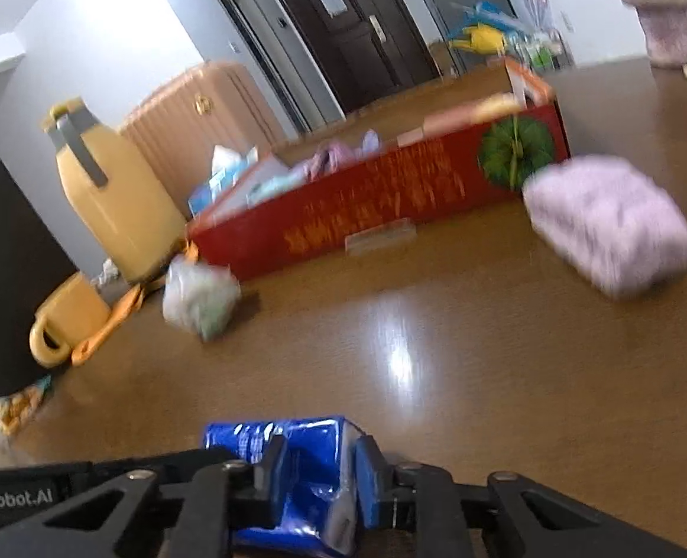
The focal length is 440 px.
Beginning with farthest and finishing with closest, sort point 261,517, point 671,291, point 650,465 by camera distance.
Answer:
point 671,291 > point 650,465 > point 261,517

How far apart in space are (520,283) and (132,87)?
3.303 meters

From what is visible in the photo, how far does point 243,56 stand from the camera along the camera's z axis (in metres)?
3.151

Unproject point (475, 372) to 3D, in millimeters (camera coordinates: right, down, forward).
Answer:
(61, 42, 194)

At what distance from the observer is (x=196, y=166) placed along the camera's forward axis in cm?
70.0

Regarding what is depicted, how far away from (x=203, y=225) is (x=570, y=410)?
12.75 inches

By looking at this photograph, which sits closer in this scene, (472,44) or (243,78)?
(243,78)

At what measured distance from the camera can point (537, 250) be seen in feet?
0.814

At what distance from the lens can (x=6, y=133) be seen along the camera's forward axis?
3037mm

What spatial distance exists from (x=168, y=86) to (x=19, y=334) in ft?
1.570

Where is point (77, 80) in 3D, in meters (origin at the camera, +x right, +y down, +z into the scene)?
(-2.017, -1.639, 2.730)

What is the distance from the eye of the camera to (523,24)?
2.024 m

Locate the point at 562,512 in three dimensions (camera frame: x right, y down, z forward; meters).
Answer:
(0.043, 0.043, 0.068)

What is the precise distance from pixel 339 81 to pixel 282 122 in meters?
1.528

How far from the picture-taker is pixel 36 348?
1.530ft

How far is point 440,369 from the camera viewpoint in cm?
20.6

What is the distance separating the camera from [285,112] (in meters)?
3.574

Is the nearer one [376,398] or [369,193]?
[376,398]

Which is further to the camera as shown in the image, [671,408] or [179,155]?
[179,155]

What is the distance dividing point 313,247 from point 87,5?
340.8cm

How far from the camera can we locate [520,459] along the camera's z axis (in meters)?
0.146

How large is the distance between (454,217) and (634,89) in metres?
0.345

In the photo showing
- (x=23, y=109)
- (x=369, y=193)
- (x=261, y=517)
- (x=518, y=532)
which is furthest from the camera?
(x=23, y=109)
